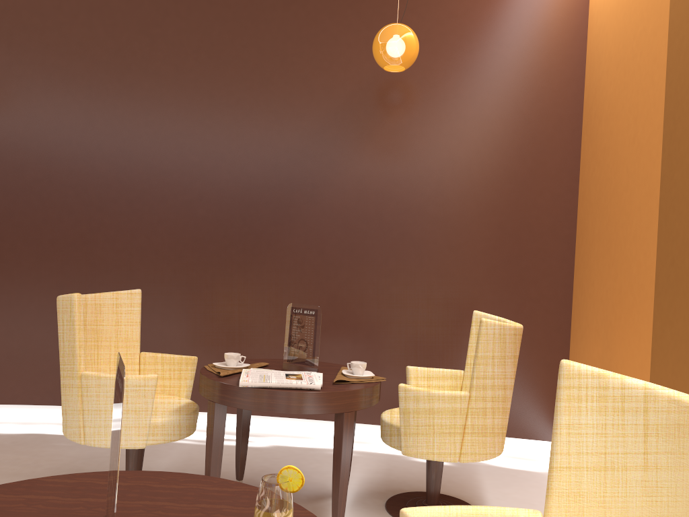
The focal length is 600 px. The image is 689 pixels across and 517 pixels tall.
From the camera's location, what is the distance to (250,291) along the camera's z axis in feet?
14.3

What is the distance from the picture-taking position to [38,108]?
4.26m

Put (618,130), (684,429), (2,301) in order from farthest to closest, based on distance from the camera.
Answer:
(2,301), (618,130), (684,429)

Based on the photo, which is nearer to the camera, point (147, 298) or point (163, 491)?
point (163, 491)

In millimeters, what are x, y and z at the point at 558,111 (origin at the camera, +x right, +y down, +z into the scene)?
(1511, -1040, 4221)

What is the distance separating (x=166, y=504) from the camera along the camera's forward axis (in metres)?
1.24

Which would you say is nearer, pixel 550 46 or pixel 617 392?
pixel 617 392

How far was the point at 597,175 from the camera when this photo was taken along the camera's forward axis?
3.73m

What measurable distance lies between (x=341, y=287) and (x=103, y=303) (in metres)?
1.73

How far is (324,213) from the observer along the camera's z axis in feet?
14.3

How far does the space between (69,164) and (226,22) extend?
1.54m

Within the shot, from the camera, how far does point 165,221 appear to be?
4.36m

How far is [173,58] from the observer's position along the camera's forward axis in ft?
14.4

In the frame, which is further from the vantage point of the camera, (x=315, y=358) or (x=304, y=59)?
(x=304, y=59)

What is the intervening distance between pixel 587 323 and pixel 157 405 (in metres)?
2.59

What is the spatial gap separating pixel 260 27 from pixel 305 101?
0.65m

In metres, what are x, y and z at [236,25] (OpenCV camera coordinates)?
(-0.80, -1.72, 4.41)

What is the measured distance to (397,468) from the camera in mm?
3667

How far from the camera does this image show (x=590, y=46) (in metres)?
4.11

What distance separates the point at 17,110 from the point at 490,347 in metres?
3.65

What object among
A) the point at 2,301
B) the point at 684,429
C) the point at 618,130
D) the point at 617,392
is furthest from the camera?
the point at 2,301

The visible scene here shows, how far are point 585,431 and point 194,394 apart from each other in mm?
3498

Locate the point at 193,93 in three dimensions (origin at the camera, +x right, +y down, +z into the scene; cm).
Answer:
(-111, -121, 439)
